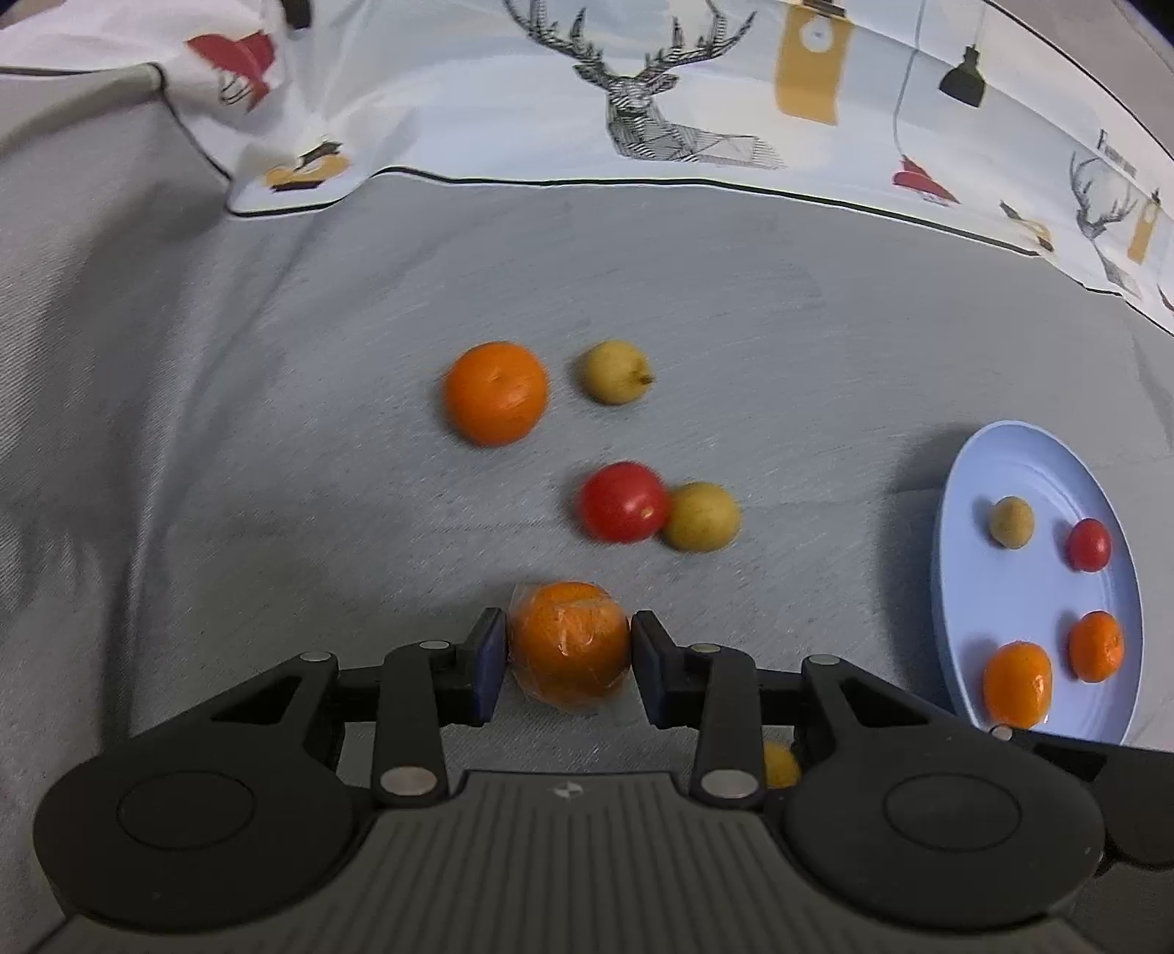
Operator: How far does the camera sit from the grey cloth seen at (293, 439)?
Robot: 20.1 centimetres
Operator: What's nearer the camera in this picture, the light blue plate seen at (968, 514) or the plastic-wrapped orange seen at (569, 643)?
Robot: the plastic-wrapped orange
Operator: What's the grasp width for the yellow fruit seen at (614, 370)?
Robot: 3.0 centimetres
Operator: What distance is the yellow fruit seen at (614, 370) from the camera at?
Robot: 21.2 centimetres
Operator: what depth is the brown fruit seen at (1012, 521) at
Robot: 20.5 centimetres
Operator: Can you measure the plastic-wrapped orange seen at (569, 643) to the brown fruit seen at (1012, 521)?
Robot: 23.2 centimetres
